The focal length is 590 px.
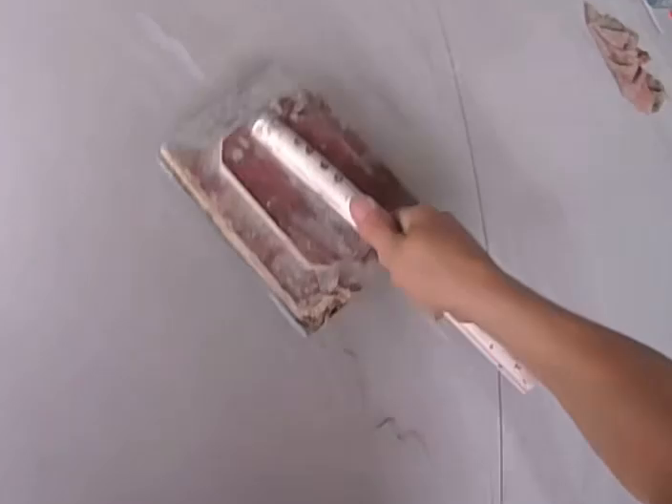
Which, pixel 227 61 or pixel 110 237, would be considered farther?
pixel 227 61

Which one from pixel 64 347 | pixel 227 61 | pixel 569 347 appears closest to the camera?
pixel 569 347

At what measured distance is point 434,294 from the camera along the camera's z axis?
418 mm

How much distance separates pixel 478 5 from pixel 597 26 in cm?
26.3

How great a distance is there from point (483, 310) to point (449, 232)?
0.070 m

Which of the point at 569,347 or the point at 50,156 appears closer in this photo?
the point at 569,347

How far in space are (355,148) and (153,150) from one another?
0.634 feet

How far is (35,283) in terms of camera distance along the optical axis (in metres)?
0.483

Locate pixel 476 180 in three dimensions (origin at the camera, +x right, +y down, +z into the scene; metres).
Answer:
(0.175, -0.083, 0.710)

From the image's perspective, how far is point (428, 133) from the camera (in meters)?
0.698

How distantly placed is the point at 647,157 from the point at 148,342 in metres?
0.801

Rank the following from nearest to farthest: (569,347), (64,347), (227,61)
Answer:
(569,347) < (64,347) < (227,61)

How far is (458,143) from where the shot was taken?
711mm

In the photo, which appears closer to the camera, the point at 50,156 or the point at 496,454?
the point at 50,156

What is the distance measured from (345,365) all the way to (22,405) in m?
0.314

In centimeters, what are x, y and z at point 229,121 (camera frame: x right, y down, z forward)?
(-9.8, -12.1, 53.1)

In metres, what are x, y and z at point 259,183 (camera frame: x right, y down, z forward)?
(-0.066, -0.059, 0.505)

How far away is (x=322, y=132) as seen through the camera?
1.748 ft

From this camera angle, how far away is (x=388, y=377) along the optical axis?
60.6 centimetres

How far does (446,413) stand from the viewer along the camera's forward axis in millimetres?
626

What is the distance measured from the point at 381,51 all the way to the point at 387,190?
0.251 meters

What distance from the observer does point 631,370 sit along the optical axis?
0.389 m

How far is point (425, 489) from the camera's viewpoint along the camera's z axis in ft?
1.995
